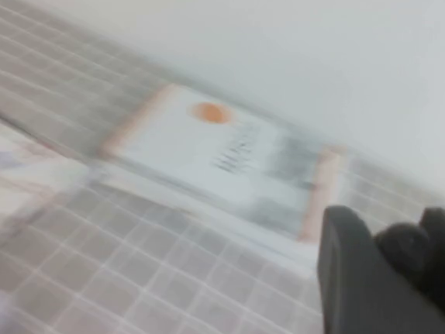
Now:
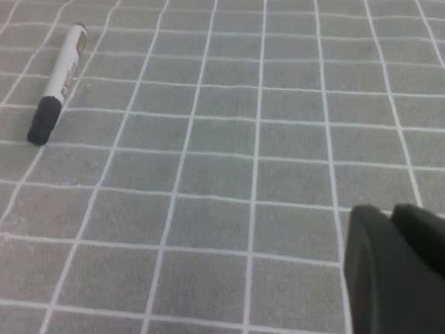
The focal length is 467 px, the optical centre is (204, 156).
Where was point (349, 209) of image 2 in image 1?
out of view
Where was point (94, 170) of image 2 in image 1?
out of view
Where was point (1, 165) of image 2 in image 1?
out of view
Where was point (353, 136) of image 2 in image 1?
out of view
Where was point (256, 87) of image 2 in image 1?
out of view
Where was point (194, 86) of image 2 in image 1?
out of view
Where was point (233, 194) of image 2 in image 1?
out of view
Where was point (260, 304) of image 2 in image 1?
out of view
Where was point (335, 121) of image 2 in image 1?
out of view
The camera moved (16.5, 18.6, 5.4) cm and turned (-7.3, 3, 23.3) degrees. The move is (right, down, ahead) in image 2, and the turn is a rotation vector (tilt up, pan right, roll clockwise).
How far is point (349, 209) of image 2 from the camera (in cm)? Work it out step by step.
Match in image 1: out of view, so can't triangulate
Depth ~ 27.1 cm
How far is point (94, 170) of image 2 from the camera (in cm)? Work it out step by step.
Match in image 1: out of view, so can't triangulate
Depth ~ 30.2 cm
